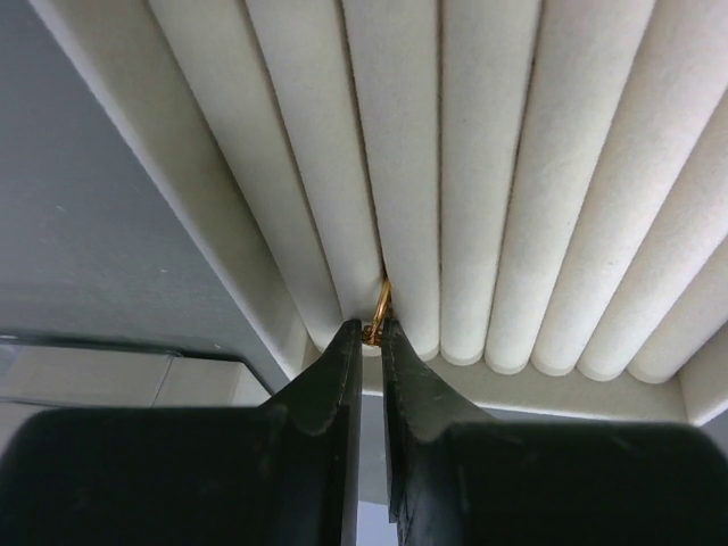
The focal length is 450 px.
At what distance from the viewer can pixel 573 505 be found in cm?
3.0

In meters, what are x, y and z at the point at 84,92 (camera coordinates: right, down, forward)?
(-0.068, -0.043, 0.105)

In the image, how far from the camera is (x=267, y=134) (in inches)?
3.53

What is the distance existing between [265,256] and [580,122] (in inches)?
3.22

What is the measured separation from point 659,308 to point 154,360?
0.719 feet

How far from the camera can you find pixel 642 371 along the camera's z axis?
138 millimetres

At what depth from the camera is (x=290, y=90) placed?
0.265ft

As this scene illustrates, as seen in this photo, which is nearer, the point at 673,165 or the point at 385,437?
the point at 385,437

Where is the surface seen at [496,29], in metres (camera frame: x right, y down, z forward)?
(0.019, -0.037, 0.067)

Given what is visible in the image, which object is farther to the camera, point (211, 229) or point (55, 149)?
point (55, 149)

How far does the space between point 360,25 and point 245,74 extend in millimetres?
23

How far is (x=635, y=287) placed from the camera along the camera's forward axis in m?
0.109

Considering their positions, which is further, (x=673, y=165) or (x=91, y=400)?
(x=91, y=400)

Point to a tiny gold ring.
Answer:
(378, 311)

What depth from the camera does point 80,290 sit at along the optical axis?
7.63 inches

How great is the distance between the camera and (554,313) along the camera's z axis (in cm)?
12.4

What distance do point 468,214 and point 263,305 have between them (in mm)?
62

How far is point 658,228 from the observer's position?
93mm
